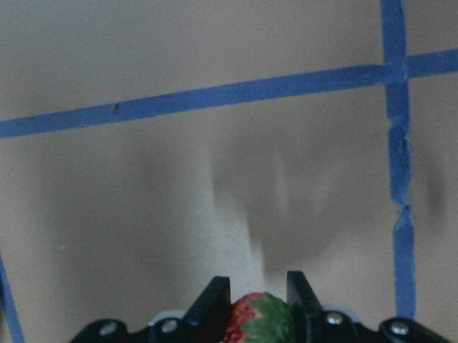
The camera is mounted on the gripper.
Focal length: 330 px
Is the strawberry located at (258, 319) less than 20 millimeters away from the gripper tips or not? No.
